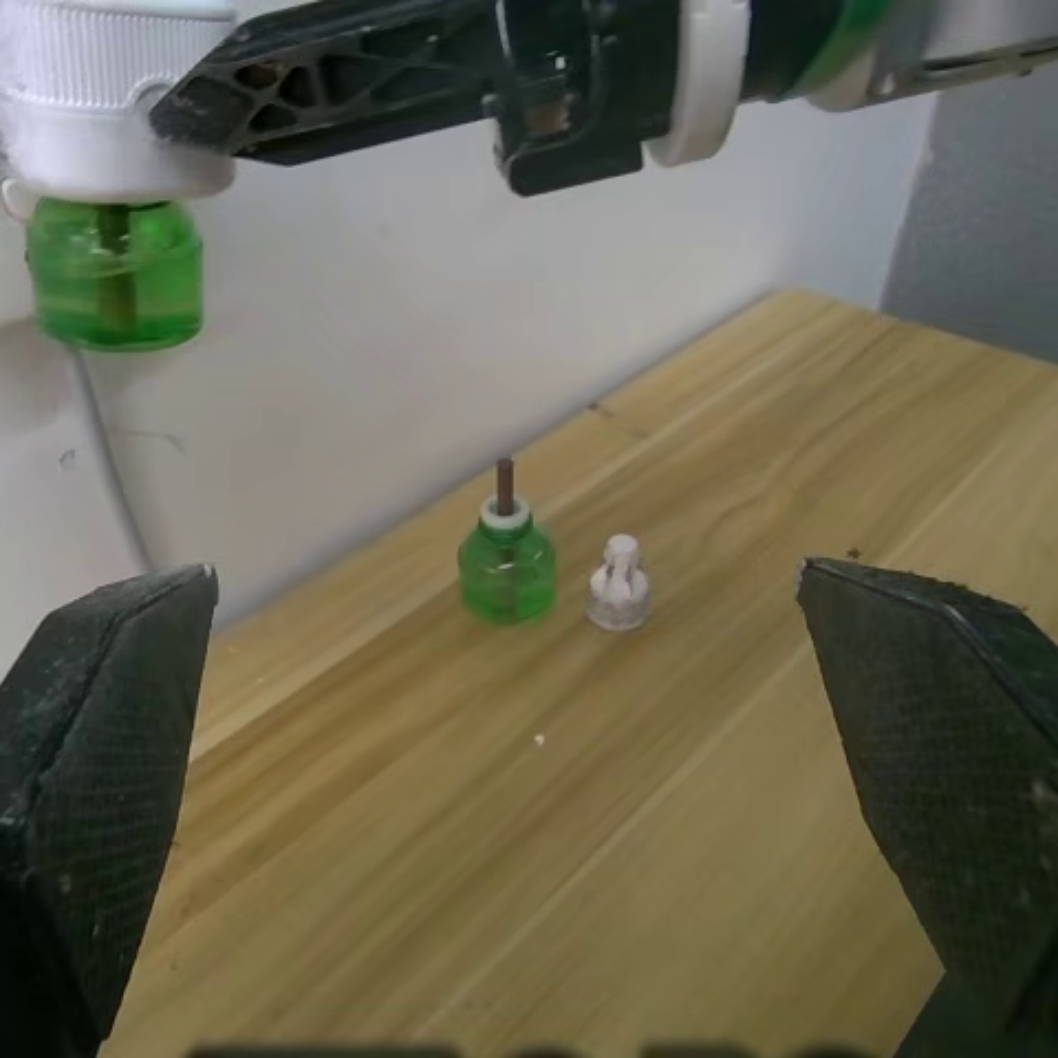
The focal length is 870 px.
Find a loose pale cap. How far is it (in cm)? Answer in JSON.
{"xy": [620, 587], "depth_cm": 37.1}
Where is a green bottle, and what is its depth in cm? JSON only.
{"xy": [120, 270], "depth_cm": 20.3}
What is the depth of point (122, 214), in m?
0.194
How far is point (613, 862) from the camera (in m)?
0.293
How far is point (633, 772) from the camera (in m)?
0.320
